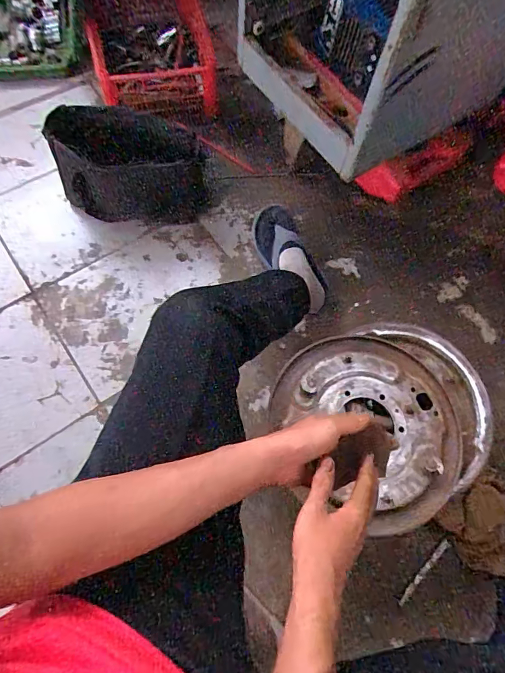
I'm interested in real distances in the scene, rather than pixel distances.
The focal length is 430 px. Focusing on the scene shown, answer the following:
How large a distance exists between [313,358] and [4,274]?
67.2 centimetres

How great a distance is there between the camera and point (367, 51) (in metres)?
0.988

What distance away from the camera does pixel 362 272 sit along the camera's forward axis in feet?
3.468

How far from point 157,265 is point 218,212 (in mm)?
210

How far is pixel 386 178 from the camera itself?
97.8cm

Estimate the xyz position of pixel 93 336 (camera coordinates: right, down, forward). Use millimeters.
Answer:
(-331, -1, 893)

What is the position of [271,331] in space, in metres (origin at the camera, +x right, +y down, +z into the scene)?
(0.030, -0.007, 0.665)

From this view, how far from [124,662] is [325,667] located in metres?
0.156

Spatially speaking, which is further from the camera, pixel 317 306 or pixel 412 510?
pixel 317 306

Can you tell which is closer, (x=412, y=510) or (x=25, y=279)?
(x=412, y=510)

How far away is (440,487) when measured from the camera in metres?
0.643

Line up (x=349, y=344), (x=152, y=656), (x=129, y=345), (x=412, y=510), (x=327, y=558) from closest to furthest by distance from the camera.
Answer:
(x=152, y=656), (x=327, y=558), (x=412, y=510), (x=349, y=344), (x=129, y=345)

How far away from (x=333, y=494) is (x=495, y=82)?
870mm

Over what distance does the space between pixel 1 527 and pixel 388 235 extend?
0.965 metres

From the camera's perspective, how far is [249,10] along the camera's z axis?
86.5 centimetres

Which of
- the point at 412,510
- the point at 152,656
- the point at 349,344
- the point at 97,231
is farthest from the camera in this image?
the point at 97,231

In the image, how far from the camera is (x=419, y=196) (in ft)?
3.363

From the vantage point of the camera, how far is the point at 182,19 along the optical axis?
102.8 centimetres

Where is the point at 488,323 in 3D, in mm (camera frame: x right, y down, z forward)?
(556, -32, 1012)

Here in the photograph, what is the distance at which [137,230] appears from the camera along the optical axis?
102.3 centimetres

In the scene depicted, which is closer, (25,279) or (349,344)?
(349,344)

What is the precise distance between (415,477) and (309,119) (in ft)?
2.367

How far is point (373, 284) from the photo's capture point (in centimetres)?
105.2
